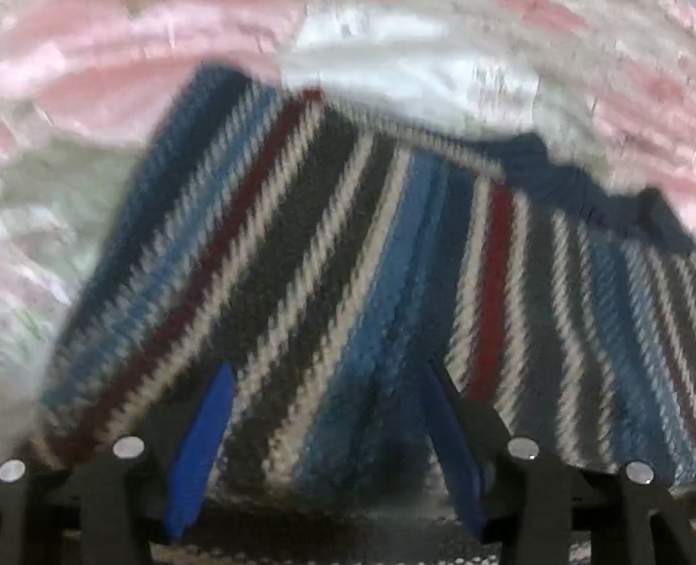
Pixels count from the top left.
distance camera to pixel (101, 440) (cm) ... 10
distance from camera to pixel (531, 447) (cm) ... 8
depth of pixel (267, 288) (cm) ... 14
